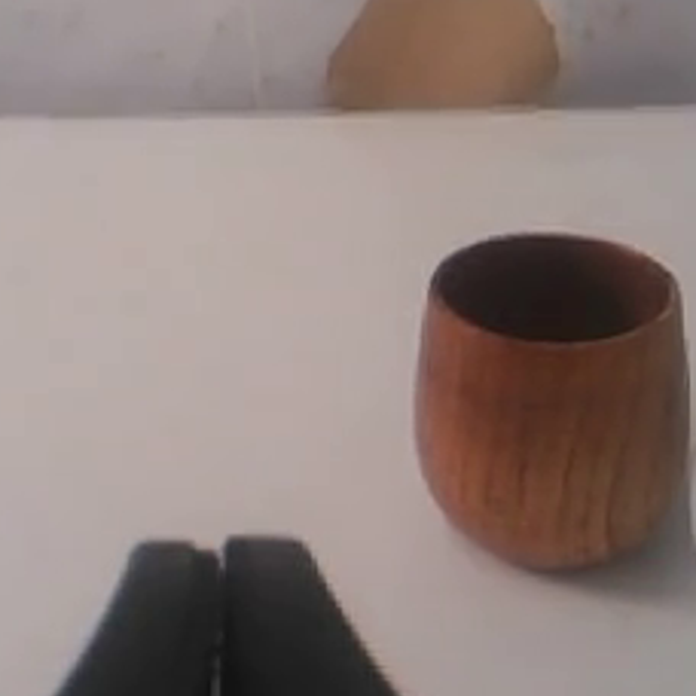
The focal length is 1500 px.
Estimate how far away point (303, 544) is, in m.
0.378
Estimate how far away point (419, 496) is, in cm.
44.6
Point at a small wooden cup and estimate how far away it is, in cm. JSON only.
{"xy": [551, 425], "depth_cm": 38.6}
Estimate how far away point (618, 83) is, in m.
0.702
